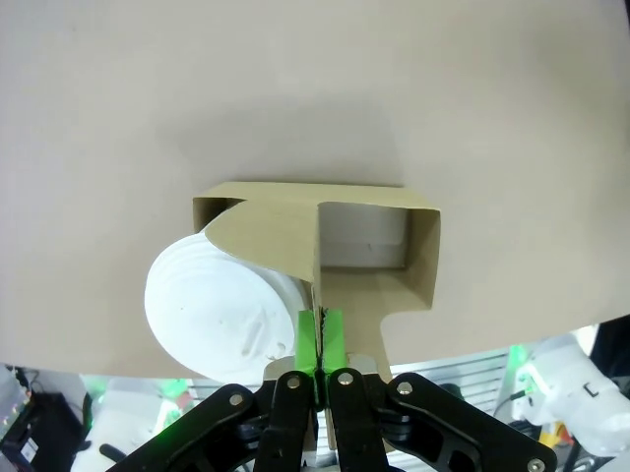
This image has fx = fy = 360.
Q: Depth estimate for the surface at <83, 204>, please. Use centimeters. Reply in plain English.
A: About 33.5 centimeters.
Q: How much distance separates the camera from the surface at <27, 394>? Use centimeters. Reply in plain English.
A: The surface at <27, 394> sits about 144.9 centimeters away.
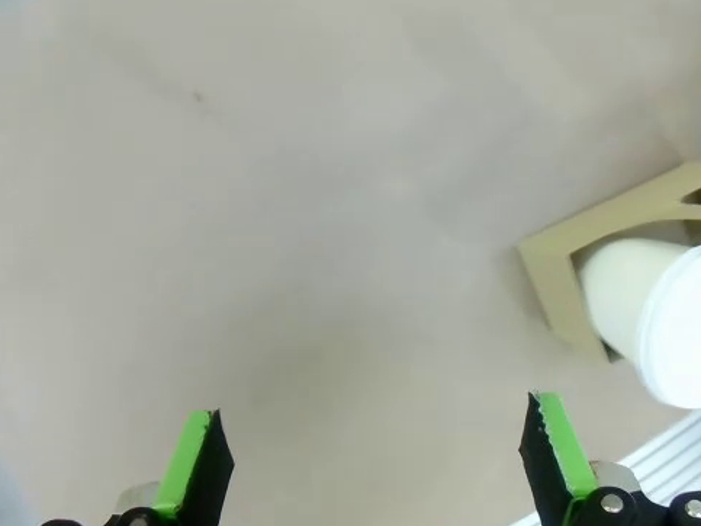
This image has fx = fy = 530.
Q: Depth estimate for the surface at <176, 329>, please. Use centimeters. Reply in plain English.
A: About 38.5 centimeters.
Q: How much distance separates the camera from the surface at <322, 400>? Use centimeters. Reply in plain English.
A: The surface at <322, 400> sits about 39.6 centimeters away.
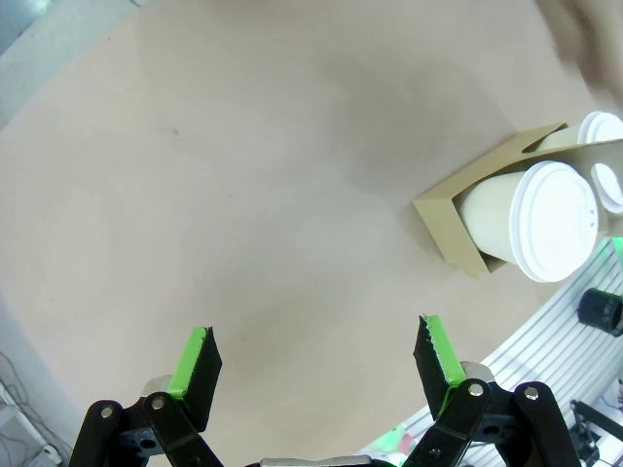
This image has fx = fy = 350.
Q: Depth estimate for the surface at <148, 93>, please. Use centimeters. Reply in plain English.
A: About 33.8 centimeters.
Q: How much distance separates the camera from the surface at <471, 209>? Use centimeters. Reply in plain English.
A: The surface at <471, 209> sits about 27.9 centimeters away.
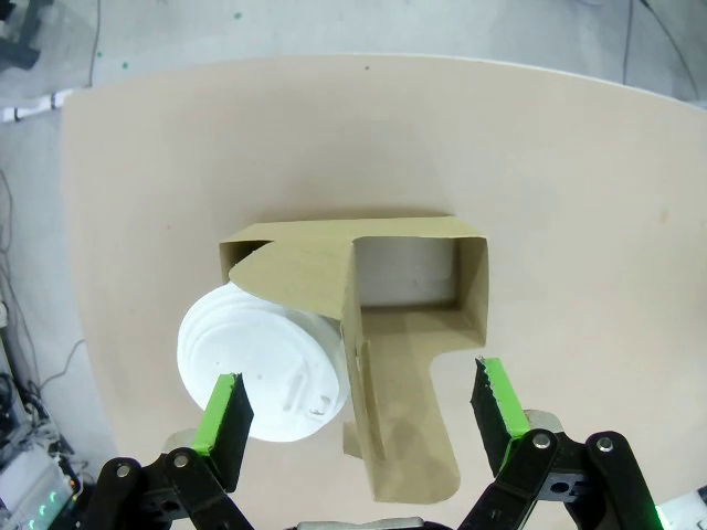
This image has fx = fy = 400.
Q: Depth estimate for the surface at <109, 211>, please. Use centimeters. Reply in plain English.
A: About 34.1 centimeters.
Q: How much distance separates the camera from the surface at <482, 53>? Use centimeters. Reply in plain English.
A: The surface at <482, 53> sits about 107.5 centimeters away.
